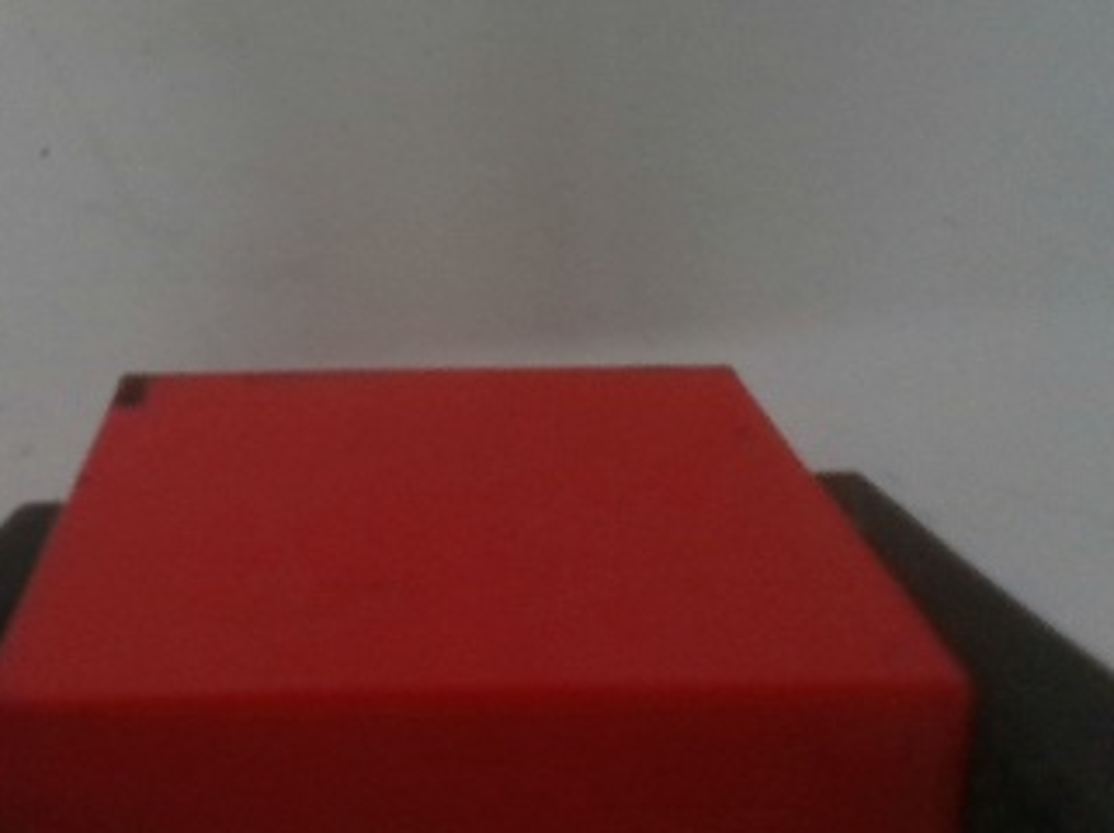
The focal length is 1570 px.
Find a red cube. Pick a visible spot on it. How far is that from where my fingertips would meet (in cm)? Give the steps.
Where the fingertips would meet: pixel (458, 594), depth ≈ 11.9 cm
Red cube: pixel (435, 602), depth ≈ 9.9 cm
Forward = object depth - fingertip depth = 9.9 - 11.9 = -2.0 cm
Right of the fingertips ≈ -0.2 cm
Down from the fingertips ≈ -0.4 cm
Distance = √(forward² + right² + down²) = √((-2.0)² + (-0.2)² + (-0.4)²) = 2.0 cm
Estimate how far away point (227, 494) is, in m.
0.115
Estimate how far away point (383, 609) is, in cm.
9.9
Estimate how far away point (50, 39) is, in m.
0.158
